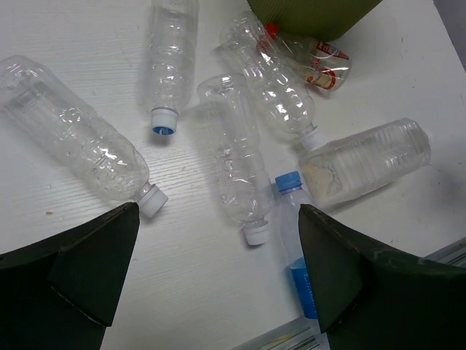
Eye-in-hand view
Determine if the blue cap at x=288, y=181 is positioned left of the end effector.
No
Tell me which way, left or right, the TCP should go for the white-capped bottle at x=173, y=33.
left
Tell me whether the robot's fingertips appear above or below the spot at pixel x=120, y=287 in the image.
Above
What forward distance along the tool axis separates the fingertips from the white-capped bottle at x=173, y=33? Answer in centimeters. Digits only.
27.4
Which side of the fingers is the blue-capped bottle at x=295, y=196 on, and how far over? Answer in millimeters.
93 right
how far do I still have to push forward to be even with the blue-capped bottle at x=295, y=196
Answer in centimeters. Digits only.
13.7
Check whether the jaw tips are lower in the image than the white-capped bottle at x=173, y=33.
Yes
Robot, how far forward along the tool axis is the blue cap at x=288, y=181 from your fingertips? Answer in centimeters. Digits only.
14.9
